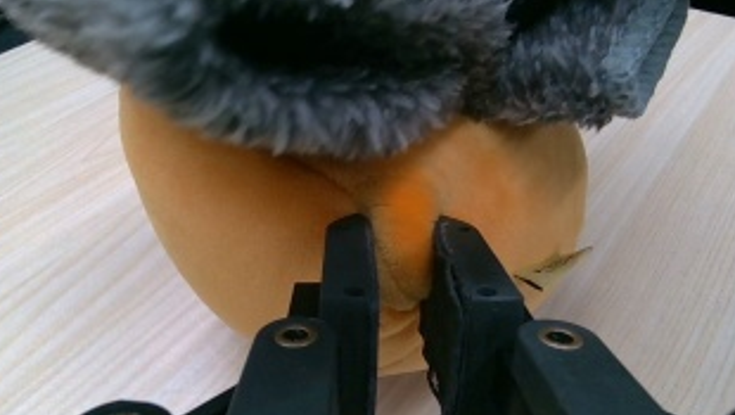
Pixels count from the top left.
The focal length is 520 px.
Is point (375, 311) more remote from the camera than point (458, 62)? Format: JSON
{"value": false}
For my depth test, please say which of point (691, 252) and the orange cushion at (243, 233) is the farther object. Format: JSON
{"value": "point (691, 252)"}
Point (719, 79) is how far from the camera, in m? Format: JSON
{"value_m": 0.301}
How far from the camera would you say point (491, 375) is, in m? Format: JSON
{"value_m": 0.076}
